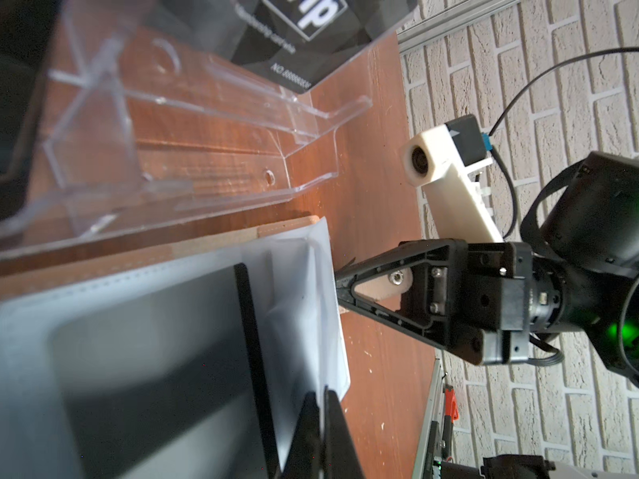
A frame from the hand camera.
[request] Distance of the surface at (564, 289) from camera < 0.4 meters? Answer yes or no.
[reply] Yes.
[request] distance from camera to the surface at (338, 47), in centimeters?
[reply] Its depth is about 10.0 centimeters.
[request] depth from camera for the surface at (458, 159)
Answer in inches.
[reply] The camera is 7.1 inches from the surface at (458, 159).
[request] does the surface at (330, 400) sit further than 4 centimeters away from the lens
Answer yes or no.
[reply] Yes.
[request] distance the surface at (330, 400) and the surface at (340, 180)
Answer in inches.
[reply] That's roughly 6.5 inches.
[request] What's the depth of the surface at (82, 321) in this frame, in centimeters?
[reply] It's roughly 6.1 centimeters from the lens.
